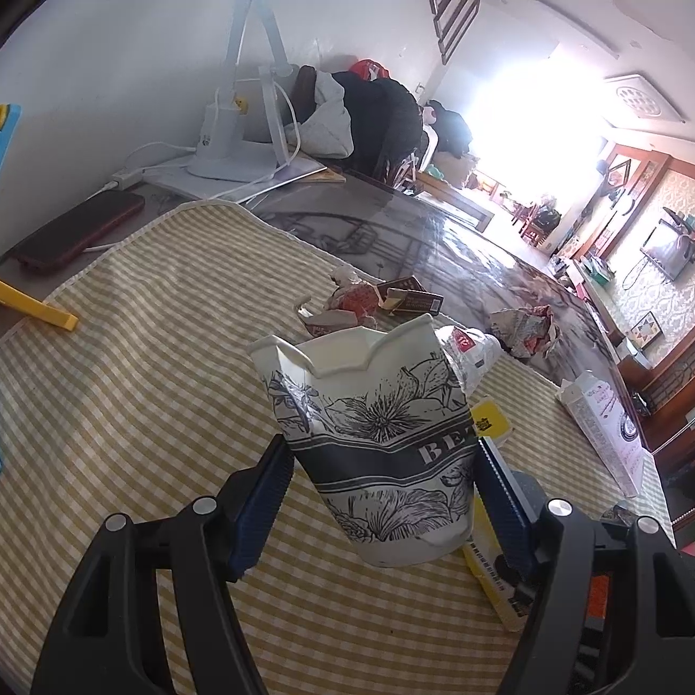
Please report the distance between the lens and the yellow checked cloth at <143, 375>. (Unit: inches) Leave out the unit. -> 6.6
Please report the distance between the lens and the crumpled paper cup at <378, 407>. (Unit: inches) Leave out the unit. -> 4.1
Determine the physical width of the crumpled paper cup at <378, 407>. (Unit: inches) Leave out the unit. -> 2.2
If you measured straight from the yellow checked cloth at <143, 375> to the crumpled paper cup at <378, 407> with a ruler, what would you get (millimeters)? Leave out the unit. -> 162
